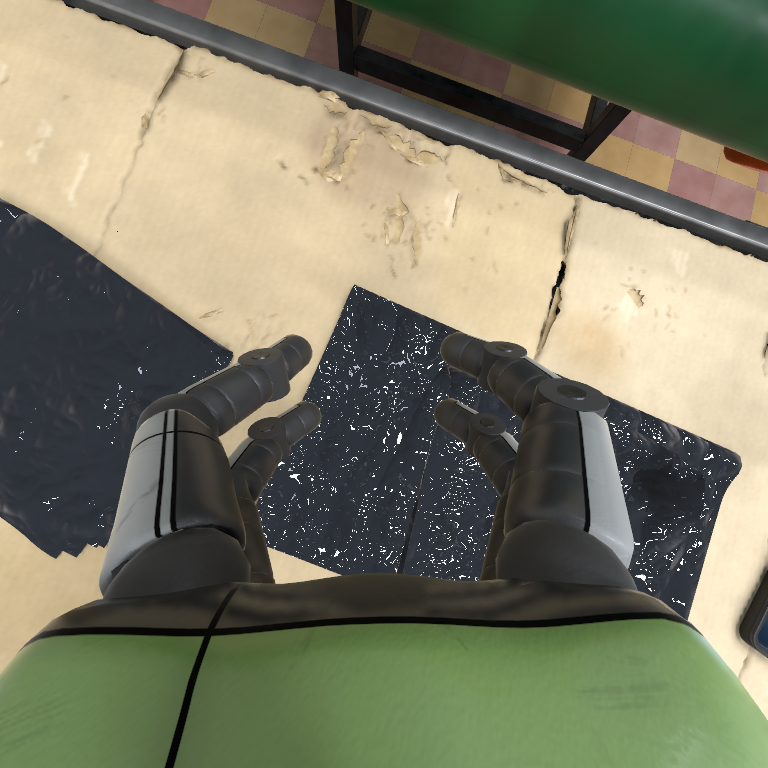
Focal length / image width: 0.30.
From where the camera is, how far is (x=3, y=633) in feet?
0.650

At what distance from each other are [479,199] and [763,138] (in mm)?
194

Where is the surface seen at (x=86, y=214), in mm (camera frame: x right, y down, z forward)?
(-243, -138, 220)

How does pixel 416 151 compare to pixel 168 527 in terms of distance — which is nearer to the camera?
pixel 168 527

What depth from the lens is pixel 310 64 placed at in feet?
0.778

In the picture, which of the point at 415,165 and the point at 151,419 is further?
the point at 415,165

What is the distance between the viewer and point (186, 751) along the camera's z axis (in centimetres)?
2.1

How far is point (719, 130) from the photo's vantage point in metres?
0.199

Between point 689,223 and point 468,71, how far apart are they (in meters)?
1.423

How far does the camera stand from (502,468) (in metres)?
0.103

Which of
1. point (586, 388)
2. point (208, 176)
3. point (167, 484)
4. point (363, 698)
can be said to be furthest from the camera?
point (208, 176)

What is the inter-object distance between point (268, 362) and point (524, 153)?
0.306 meters

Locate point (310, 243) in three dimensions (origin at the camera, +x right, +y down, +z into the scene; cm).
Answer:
(-6.3, -12.1, 23.2)

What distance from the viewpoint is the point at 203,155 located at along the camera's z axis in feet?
0.754

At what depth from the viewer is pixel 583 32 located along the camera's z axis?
17.0cm

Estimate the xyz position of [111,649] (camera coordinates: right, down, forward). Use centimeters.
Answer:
(-2.6, 2.6, 2.6)

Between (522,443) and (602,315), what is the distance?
26.0 centimetres

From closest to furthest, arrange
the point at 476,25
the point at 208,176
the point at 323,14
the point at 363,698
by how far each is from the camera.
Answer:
the point at 363,698 < the point at 476,25 < the point at 208,176 < the point at 323,14

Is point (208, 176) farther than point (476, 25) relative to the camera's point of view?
Yes

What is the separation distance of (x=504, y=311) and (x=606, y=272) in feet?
0.353

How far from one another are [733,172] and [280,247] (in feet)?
6.717

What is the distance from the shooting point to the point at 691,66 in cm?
17.1

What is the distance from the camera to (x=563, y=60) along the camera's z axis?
18.6 centimetres
